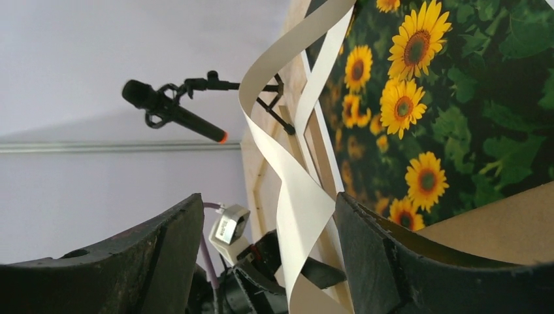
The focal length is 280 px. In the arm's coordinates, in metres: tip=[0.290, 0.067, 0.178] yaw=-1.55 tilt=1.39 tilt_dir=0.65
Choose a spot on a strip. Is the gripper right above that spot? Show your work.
Strip: pixel (304, 204)
Spot straight below the gripper: (325, 196)
Offset right in the picture ≈ -0.013 m
Offset up in the picture ≈ -0.006 m
Picture right, in the arm's axes = (cos(yaw), sin(yaw)) = (cos(-1.55), sin(-1.55)) = (0.021, -1.000)
Picture up, in the arm's axes = (-sin(yaw), cos(yaw)) = (1.000, 0.021)
Move = offset right × picture right + offset up × picture up = -0.013 × (0.021, -1.000) + (-0.006) × (1.000, 0.021) = (-0.006, 0.013) m
Target = tip + move = (0.290, 0.067) + (-0.006, 0.013) = (0.284, 0.080) m
Distance to move = √((-0.006)² + 0.013²) = 0.014 m
Lined up (within 0.02 m)? 0.014 < 0.02, so yes
